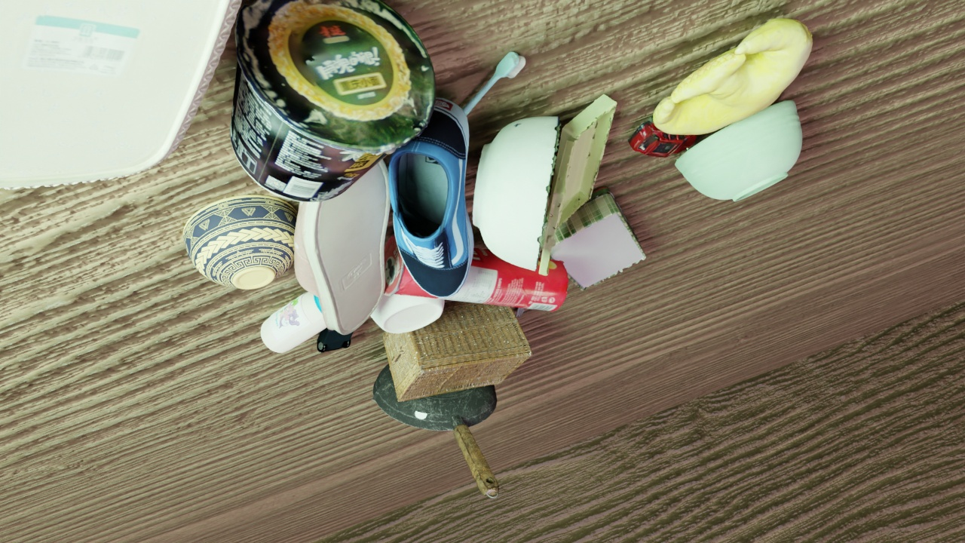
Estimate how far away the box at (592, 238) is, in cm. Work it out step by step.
Edges: (552, 258), (625, 218)
Real size parallel to the image plane ≈ 11.7 cm
Size in pixels = √((625 − 552)² + (258 − 218)²) = 83 px
Focal length ≈ 690 px
Depth = focal length × real size / size in pixels = 690 × 11.7 / 83 = 97.3 cm
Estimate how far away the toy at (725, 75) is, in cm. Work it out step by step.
Edges: (663, 132), (809, 31)
Real size parallel to the image plane ≈ 18.2 cm
Size in pixels = √((809 − 663)² + (132 − 31)²) = 178 px
Depth = focal length × real size / size in pixels = 690 × 18.2 / 178 = 70.6 cm
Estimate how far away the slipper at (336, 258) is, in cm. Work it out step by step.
Edges: (358, 179), (348, 334)
Real size parallel to the image plane ≈ 15.7 cm
Size in pixels = √((358 − 348)² + (334 − 179)²) = 155 px
Depth = focal length × real size / size in pixels = 690 × 15.7 / 155 = 69.9 cm
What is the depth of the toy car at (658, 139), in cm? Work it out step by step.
Edges: (637, 127), (691, 146)
Real size parallel to the image plane ≈ 6.6 cm
Size in pixels = √((691 − 637)² + (146 − 127)²) = 57 px
Depth = focal length × real size / size in pixels = 690 × 6.6 / 57 = 79.9 cm
